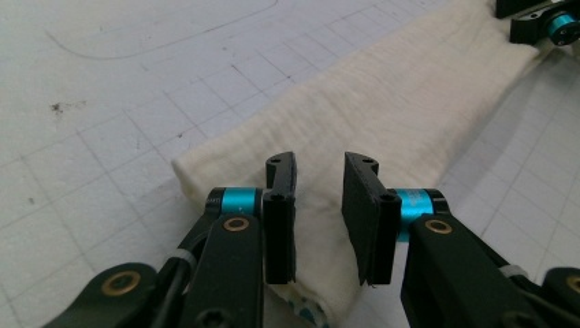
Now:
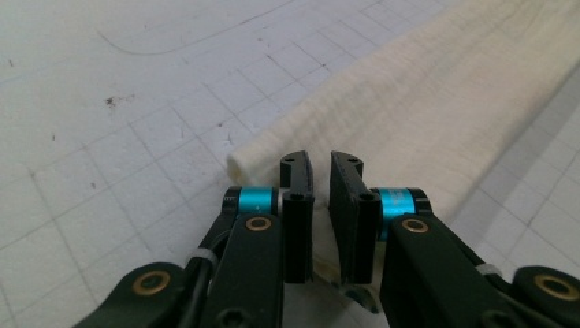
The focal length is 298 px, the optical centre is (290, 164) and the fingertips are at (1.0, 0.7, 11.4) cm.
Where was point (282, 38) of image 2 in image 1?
[247, 49]
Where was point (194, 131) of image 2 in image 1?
[152, 142]
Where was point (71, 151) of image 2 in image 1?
[6, 161]
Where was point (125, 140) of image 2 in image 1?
[72, 150]
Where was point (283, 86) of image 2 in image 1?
[248, 97]
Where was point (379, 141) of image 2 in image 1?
[337, 148]
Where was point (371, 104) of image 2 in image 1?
[327, 111]
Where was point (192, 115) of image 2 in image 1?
[149, 124]
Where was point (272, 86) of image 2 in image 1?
[236, 97]
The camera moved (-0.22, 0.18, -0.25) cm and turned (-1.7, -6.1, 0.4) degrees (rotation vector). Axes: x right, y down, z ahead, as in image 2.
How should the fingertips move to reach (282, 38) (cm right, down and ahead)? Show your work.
Same point in image 1: (247, 49)
Lens distortion: small
With the camera's turn undone = (247, 49) rotated by (1.7, 6.1, -0.4) degrees = (278, 40)
Disparity in x = 278 - 282 = -4 px, too small to triangulate
Estimated depth ≈ 17.3 cm
Right of the camera = (x - centre x) * depth / focal length = (282 - 290) * 17.3 / 298 = -0.5 cm
Down from the camera = (y - centre y) * depth / focal length = (38 - 164) * 17.3 / 298 = -7.3 cm
From the fingertips = (right, down, depth) - fingertips = (-0.5, -7.3, 17.3) - (1.0, 0.7, 11.4) = (-1.5, -8.0, 5.9) cm
Would closing now pinch that exact spot? no
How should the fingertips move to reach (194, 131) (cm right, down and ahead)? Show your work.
Same point in image 1: (152, 142)
Lens distortion: small
With the camera's turn undone = (152, 142) rotated by (1.7, 6.1, -0.4) degrees = (188, 135)
Disparity in x = 188 - 194 = -6 px, too small to triangulate
Estimated depth ≈ 13.2 cm
Right of the camera = (x - centre x) * depth / focal length = (194 - 290) * 13.2 / 298 = -4.3 cm
Down from the camera = (y - centre y) * depth / focal length = (131 - 164) * 13.2 / 298 = -1.5 cm
From the fingertips = (right, down, depth) - fingertips = (-4.3, -1.5, 13.2) - (1.0, 0.7, 11.4) = (-5.3, -2.2, 1.8) cm
Would closing now pinch that exact spot? no
